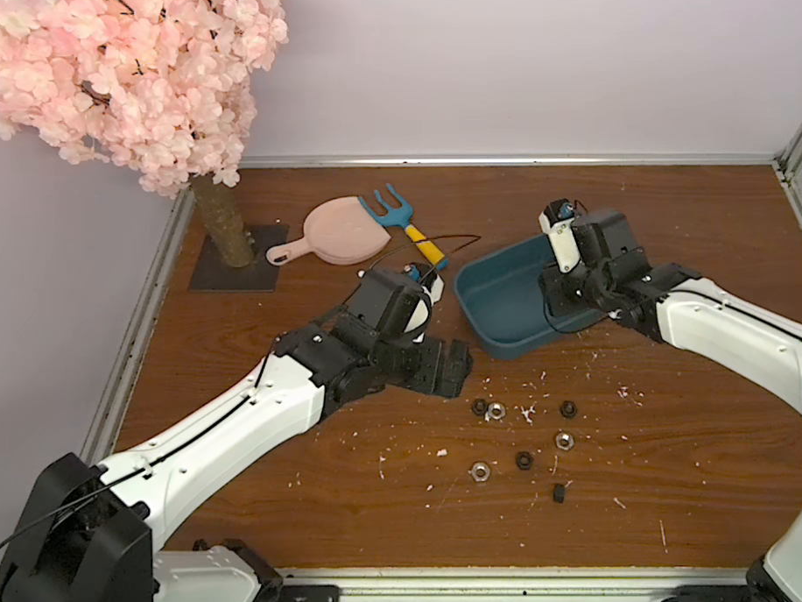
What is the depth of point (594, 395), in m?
0.937
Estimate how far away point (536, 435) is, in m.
0.893
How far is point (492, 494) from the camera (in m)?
0.844
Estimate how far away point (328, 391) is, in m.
0.572
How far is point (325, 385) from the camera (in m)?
0.563
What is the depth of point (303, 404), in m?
0.548
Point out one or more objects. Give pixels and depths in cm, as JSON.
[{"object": "pink plastic dustpan", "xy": [338, 230], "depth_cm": 113.5}, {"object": "dark square tree base", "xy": [261, 273], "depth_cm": 107.3}]
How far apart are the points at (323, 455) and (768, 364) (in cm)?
59.8
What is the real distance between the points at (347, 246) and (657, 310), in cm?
61.0
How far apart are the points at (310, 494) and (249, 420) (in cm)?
39.4
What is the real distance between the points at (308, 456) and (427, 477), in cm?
16.8
